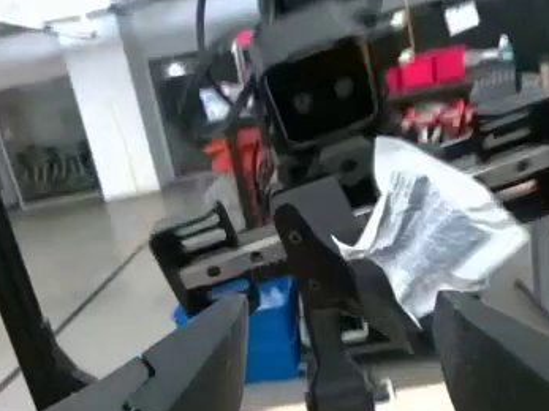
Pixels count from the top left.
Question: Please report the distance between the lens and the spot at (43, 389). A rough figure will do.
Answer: 0.6 m

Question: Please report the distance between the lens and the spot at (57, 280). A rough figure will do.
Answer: 4.5 m

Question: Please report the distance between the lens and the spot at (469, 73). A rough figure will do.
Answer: 2.2 m

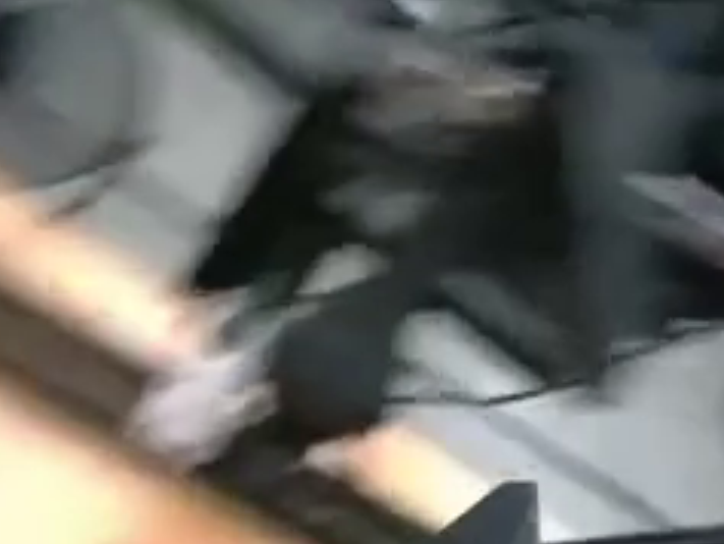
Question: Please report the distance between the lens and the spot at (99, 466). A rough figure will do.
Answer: 0.7 m

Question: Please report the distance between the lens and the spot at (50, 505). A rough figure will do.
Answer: 0.6 m

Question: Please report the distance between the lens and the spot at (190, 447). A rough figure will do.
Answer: 0.7 m

